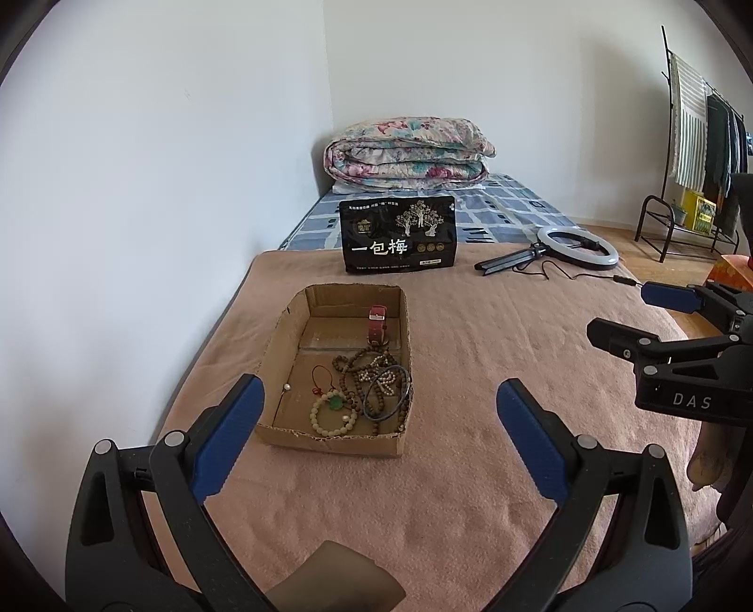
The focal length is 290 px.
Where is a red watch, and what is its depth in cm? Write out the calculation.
Pixel: (377, 323)
Edge pixels: (377, 305), (377, 346)
Apparent size = 346 - 305 = 41 px
Real size ~ 5.8 cm
Depth = focal length * real size / apparent size = 290 * 5.8 / 41 = 41.0 cm
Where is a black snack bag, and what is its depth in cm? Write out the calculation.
Pixel: (398, 240)
Edge pixels: (341, 238), (457, 230)
Apparent size = sqrt((457 - 341)**2 + (238 - 230)**2) = 116 px
Real size ~ 23.9 cm
Depth = focal length * real size / apparent size = 290 * 23.9 / 116 = 59.8 cm
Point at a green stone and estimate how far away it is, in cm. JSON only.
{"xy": [336, 401], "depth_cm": 34.0}
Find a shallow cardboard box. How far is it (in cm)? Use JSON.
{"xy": [283, 330], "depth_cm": 40.0}
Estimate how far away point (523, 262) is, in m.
0.605
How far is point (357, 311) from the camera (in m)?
0.483
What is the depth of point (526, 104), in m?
1.285
